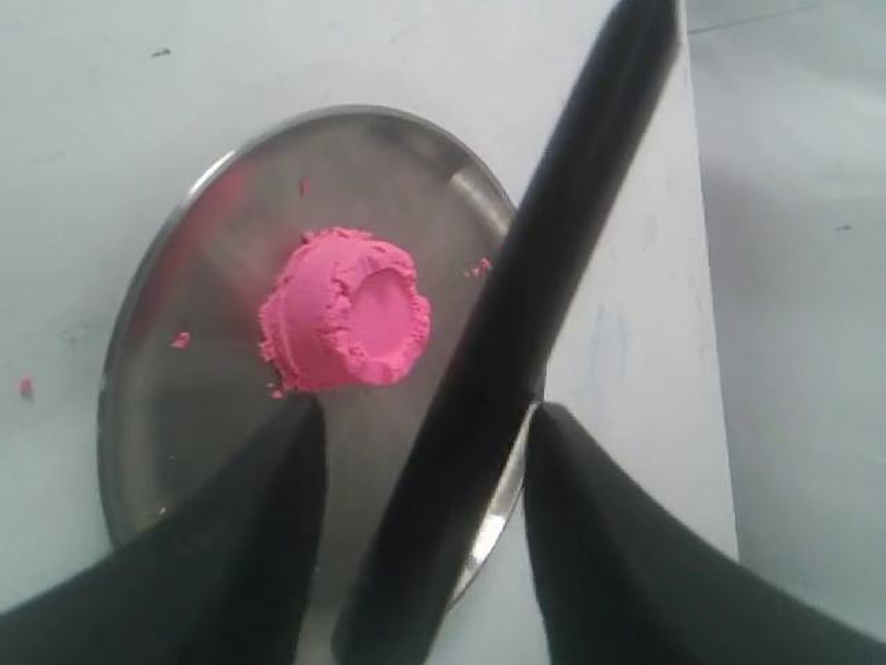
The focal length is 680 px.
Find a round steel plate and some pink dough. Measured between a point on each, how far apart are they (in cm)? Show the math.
Round steel plate: pixel (380, 172), depth ≈ 35.9 cm
Pink dough: pixel (346, 317), depth ≈ 29.8 cm
Offset in the image plane ≈ 7.6 cm
Depth offset = 35.9 − 29.8 = 6.1 cm
Straight-line distance = √(offset in the image plane² + depth offset²) = √(7.6² + 6.1²) = 9.7 cm
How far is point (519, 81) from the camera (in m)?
0.47
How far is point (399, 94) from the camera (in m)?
0.38
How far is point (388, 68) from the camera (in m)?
0.38
